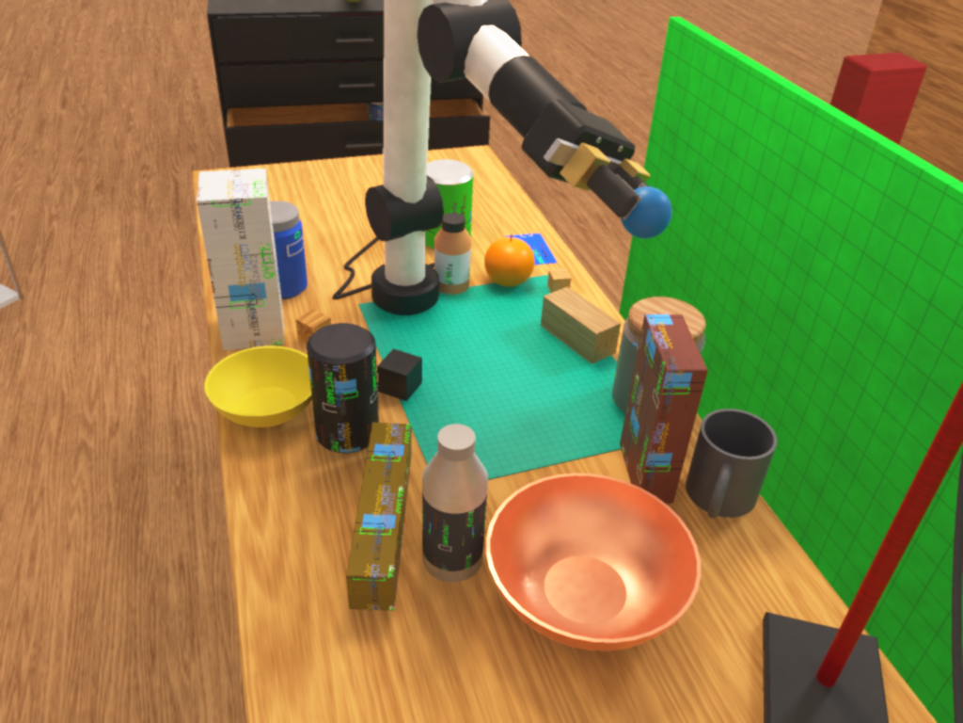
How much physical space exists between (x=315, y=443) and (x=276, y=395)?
0.290 ft

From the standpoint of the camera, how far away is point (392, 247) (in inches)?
40.16

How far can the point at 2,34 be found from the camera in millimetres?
4000

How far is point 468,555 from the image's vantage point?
2.366ft

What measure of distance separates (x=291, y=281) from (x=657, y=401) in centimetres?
52.6

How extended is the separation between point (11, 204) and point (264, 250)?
7.160ft

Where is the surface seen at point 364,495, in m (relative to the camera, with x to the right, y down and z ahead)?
(-0.105, 0.120, 0.753)

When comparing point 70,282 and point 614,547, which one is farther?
point 70,282

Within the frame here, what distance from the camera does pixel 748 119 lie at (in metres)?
1.30

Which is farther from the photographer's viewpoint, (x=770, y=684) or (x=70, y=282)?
(x=70, y=282)

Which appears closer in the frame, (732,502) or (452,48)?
(452,48)

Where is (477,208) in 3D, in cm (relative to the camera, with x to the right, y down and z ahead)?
(-0.7, -23.7, 130.3)

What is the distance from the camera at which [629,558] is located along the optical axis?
0.76 meters

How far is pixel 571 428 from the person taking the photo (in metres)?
0.90

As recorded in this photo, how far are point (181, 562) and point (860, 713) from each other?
4.193 feet

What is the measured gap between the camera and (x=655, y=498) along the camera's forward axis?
751 millimetres

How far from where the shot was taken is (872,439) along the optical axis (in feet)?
3.75
